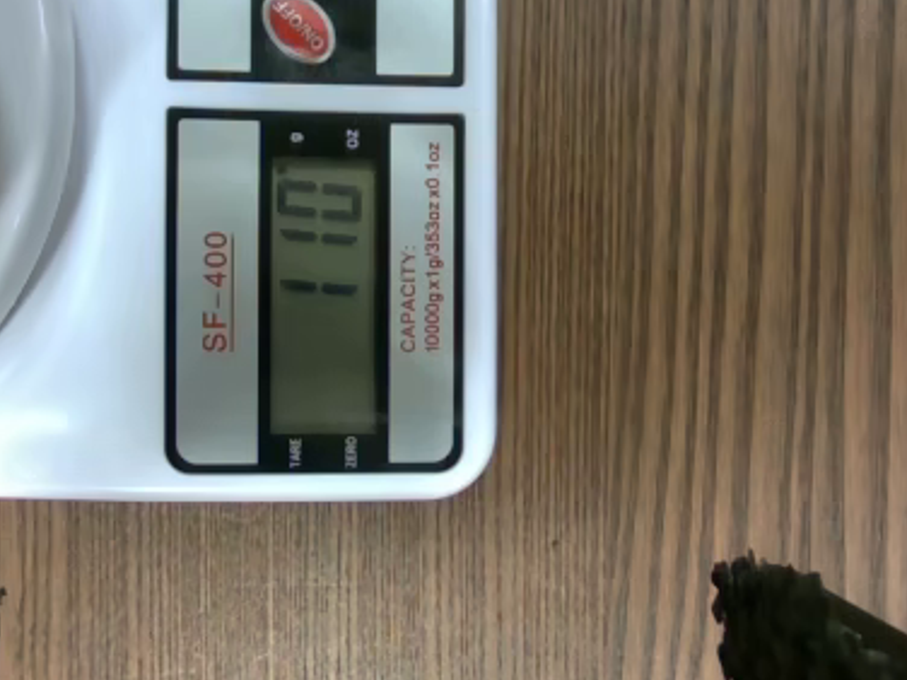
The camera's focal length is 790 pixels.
Operator: The display at (319,237) length (centimetres)? Just the number.
Robot: 5.1
Operator: How much distance separates the camera from the display at (319,237) (centimetres)? Just the number.
Robot: 14.7
Operator: What is the true 3D distance from the scale at (186,321) to the display at (319,237) (centimetres)? Just the number.
Robot: 2.9
Operator: For a 4 centimeters opening, is the display at (319,237) narrow enough? Return a boolean.
Robot: True
Operator: What's the depth of the scale at (186,321) in this frame (centimetres)? Just the number.
Robot: 14.6
